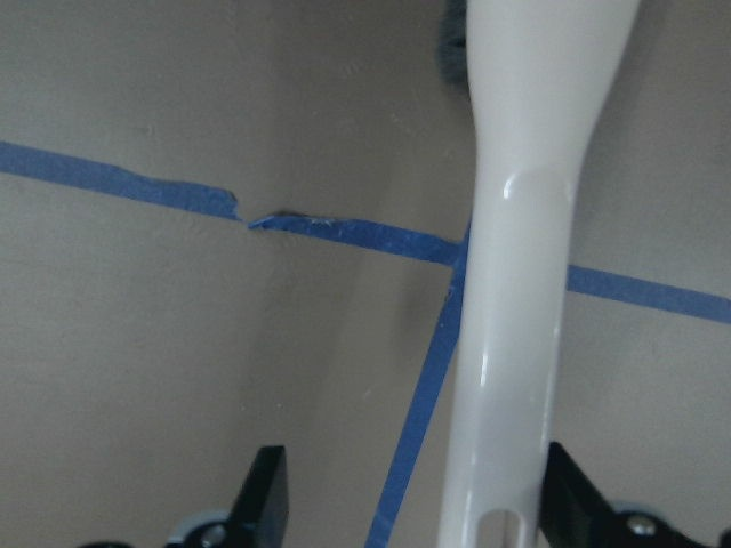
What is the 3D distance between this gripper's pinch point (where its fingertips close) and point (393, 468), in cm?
6.8

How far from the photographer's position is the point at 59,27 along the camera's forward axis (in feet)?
0.513

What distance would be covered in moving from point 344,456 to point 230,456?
4.7 cm

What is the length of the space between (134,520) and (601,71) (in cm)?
24.2

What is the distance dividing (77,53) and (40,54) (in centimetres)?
1.1

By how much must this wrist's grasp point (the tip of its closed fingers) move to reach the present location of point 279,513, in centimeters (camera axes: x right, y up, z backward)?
(-3.5, -0.5, 2.1)

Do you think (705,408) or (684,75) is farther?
(705,408)

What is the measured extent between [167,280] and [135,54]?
7.4cm

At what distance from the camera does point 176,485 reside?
223mm

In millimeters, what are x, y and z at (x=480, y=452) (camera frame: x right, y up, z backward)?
(26, -41, -124)

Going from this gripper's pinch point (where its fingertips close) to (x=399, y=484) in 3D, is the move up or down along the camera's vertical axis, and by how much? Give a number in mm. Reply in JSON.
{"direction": "down", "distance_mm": 32}

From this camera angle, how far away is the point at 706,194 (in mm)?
184

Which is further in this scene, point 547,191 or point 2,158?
point 2,158

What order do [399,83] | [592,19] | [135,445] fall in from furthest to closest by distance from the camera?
[135,445], [399,83], [592,19]

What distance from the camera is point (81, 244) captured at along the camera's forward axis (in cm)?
18.2

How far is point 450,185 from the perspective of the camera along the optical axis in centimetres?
17.9

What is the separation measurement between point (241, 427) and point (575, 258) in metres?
0.144

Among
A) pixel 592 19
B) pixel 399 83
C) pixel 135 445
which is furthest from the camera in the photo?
pixel 135 445

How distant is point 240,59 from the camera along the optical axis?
0.162 metres

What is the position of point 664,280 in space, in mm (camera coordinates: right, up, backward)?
(110, -2, -196)

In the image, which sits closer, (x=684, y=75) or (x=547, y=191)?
(x=547, y=191)

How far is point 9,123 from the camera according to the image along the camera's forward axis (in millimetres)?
166

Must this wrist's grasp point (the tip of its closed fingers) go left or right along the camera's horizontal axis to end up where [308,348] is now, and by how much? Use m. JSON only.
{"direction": "left", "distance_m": 0.034}

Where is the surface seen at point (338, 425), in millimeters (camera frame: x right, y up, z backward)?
(-11, -60, -214)

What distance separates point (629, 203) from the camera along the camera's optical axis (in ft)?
0.603

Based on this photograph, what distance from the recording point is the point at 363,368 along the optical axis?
0.672 feet

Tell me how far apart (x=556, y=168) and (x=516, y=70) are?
0.024m
